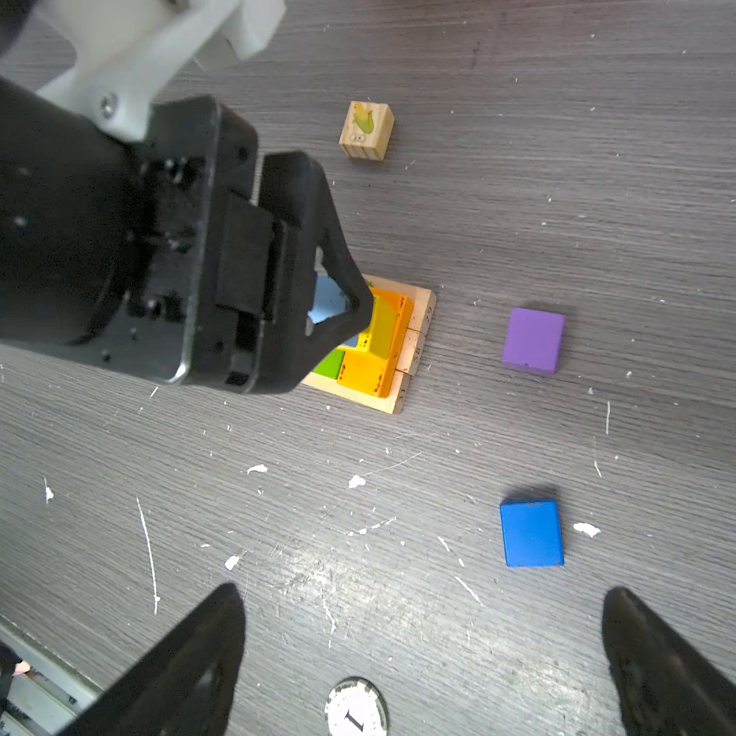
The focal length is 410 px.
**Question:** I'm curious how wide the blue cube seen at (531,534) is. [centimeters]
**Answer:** 3.0 centimeters.

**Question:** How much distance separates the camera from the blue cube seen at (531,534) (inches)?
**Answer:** 8.4 inches.

